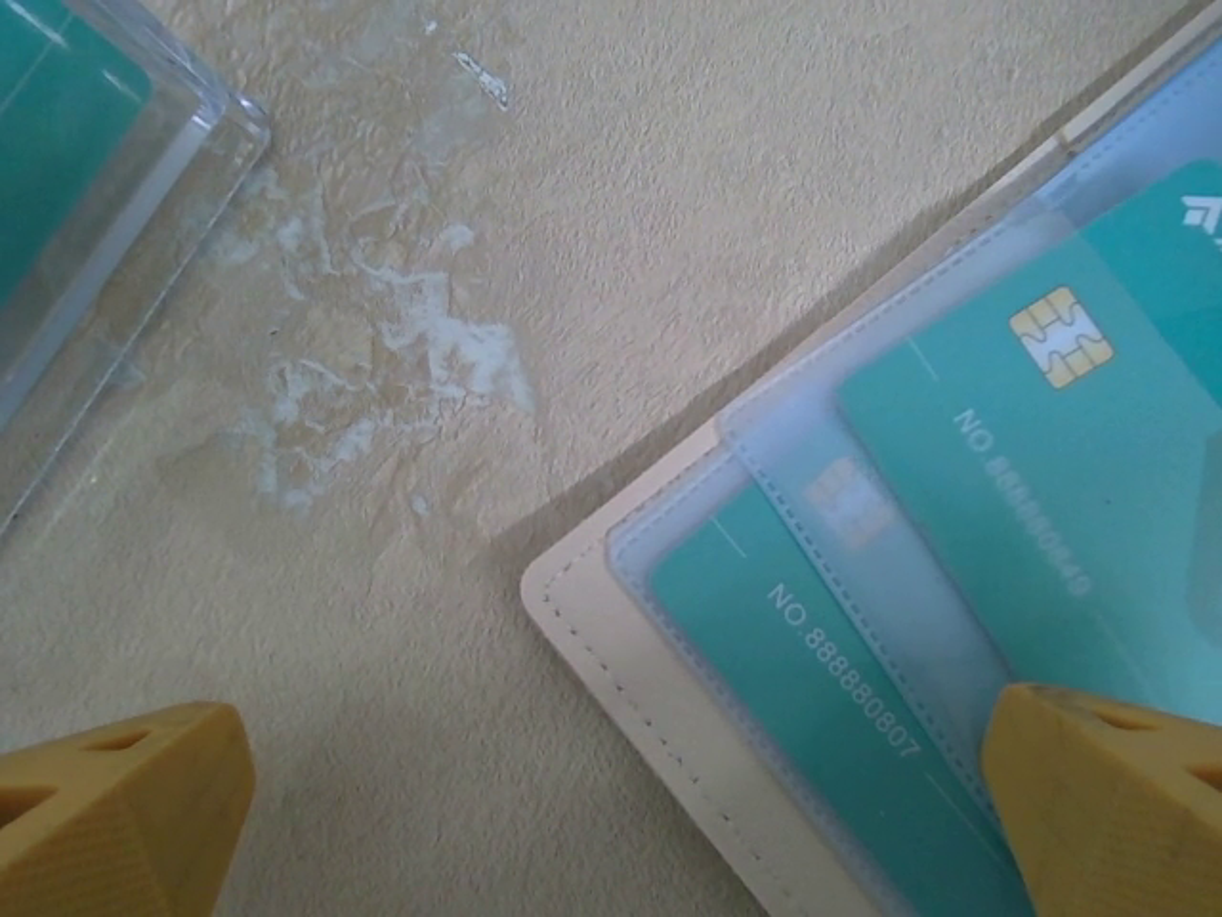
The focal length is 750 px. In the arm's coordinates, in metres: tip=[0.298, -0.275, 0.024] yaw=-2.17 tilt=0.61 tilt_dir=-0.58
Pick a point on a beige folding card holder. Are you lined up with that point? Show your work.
Beige folding card holder: at (642, 682)
Going straight down, the gripper lands at: (610, 713)
Error right in the image: about 0.004 m
Error up in the image: about 0.004 m
Image right, in the arm's axes = (cos(yaw), sin(yaw)) = (cos(-2.17), sin(-2.17)) = (-0.564, -0.826)
Image up, in the arm's axes = (-sin(yaw), cos(yaw)) = (0.826, -0.564)
Move = error right * image right + error up * image up = 0.004 * (-0.564, -0.826) + 0.004 * (0.826, -0.564) = (0.001, -0.006) m
New position = tip + move = (0.298, -0.275) + (0.001, -0.006) = (0.299, -0.281) m
Distance to move = sqrt(0.001^2 + (-0.006)^2) = 0.006 m
Lined up (within 0.02 m)? 0.006 < 0.02, so yes
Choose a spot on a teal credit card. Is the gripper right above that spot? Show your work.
Teal credit card: at (739, 593)
Going straight down, the gripper lands at: (610, 713)
Error right in the image: about 0.017 m
Error up in the image: about 0.016 m
Image right, in the arm's axes = (cos(yaw), sin(yaw)) = (cos(-2.17), sin(-2.17)) = (-0.564, -0.826)
Image up, in the arm's axes = (-sin(yaw), cos(yaw)) = (0.826, -0.564)
Move = error right * image right + error up * image up = 0.017 * (-0.564, -0.826) + 0.016 * (0.826, -0.564) = (0.004, -0.023) m
New position = tip + move = (0.298, -0.275) + (0.004, -0.023) = (0.302, -0.298) m
Distance to move = sqrt(0.004^2 + (-0.023)^2) = 0.023 m
Lined up (within 0.02 m)? 0.023 >= 0.02, so no
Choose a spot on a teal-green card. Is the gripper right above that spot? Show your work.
Teal-green card: at (73, 94)
Going straight down, the gripper lands at: (610, 713)
Error right in the image: about -0.072 m
Error up in the image: about 0.081 m
Image right, in the arm's axes = (cos(yaw), sin(yaw)) = (cos(-2.17), sin(-2.17)) = (-0.564, -0.826)
Image up, in the arm's axes = (-sin(yaw), cos(yaw)) = (0.826, -0.564)
Move = error right * image right + error up * image up = -0.072 * (-0.564, -0.826) + 0.081 * (0.826, -0.564) = (0.108, 0.014) m
New position = tip + move = (0.298, -0.275) + (0.108, 0.014) = (0.406, -0.261) m
Distance to move = sqrt(0.108^2 + 0.014^2) = 0.109 m
Lined up (within 0.02 m)? 0.109 >= 0.02, so no
